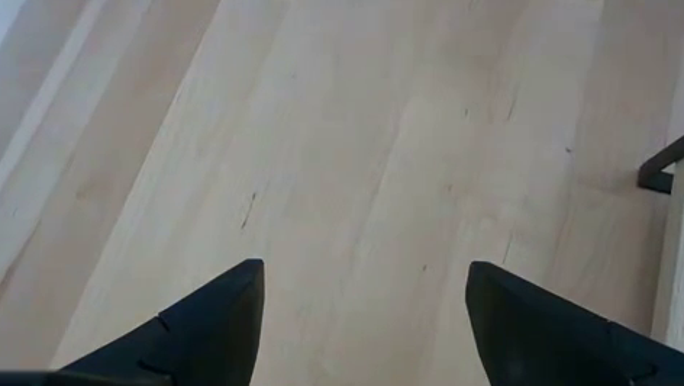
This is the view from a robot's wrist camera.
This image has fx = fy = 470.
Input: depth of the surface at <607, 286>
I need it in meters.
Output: 0.241m
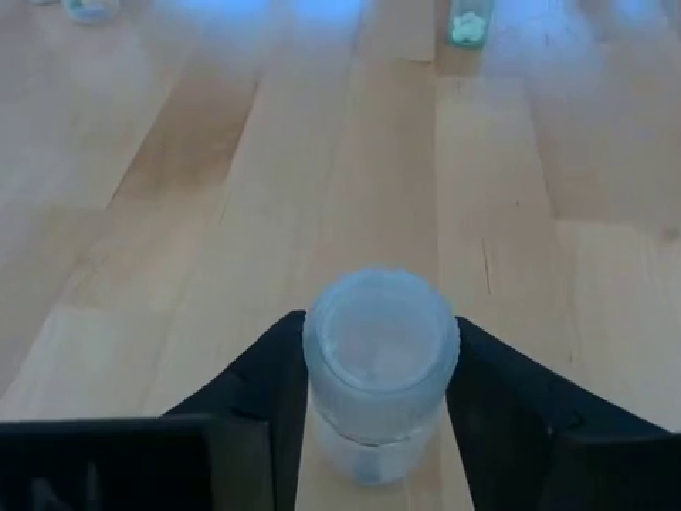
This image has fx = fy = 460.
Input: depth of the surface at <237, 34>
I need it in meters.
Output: 0.286m
